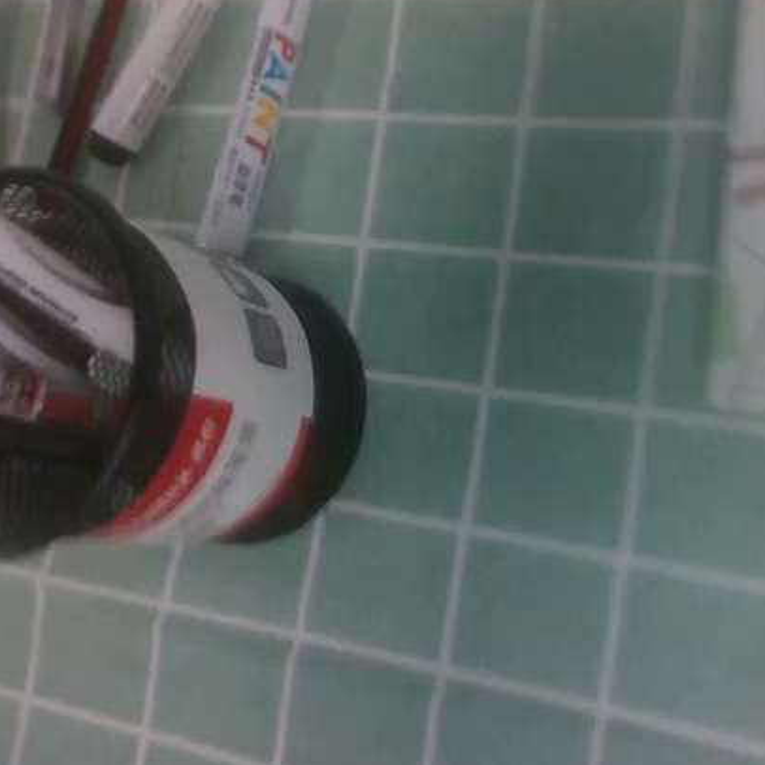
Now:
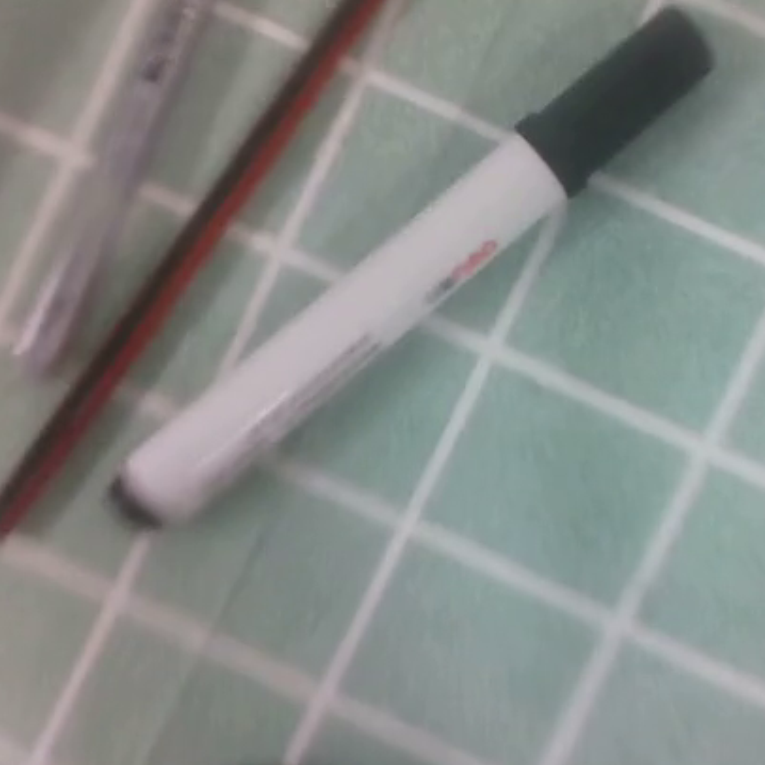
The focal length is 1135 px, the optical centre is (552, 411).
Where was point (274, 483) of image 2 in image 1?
[182, 123]
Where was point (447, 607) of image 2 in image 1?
[291, 156]
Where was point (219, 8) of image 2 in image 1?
out of view
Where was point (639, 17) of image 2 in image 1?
out of view
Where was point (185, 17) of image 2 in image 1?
out of view
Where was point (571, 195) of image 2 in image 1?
out of view
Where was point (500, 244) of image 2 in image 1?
out of view
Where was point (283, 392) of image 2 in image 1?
[156, 49]
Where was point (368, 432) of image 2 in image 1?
[224, 72]
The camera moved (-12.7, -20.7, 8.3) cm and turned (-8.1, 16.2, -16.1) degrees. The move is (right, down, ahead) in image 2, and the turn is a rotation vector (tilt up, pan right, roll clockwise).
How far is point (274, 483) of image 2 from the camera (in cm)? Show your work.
Match in image 1: (182, 123)
Lens distortion: small
Corrected for the turn = (182, 123) rotated by (8.1, -16.2, 16.1) degrees = (-106, -273)
Disparity in y = -273 − 483 = -756 px
Pixels from centre = -273 − 411 = -684 px
Depth = (focal length × move down − pixels from centre × move ahead) / disparity = (1135 × (-20.7) − (-684) × 8.3) / (-756) = (-23494.5 − (-5677.2)) / (-756) = -17817.3 / (-756) = 23.6 cm
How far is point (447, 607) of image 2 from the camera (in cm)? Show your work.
Match in image 1: (291, 156)
Lens distortion: small
Corrected for the turn = (291, 156) rotated by (8.1, -16.2, 16.1) degrees = (23, -180)
Disparity in y = -180 − 607 = -787 px
Pixels from centre = -180 − 411 = -591 px
Depth = (focal length × move down − pixels from centre × move ahead) / disparity = (1135 × (-20.7) − (-591) × 8.3) / (-787) = (-23494.5 − (-4905.3)) / (-787) = -18589.2 / (-787) = 23.6 cm
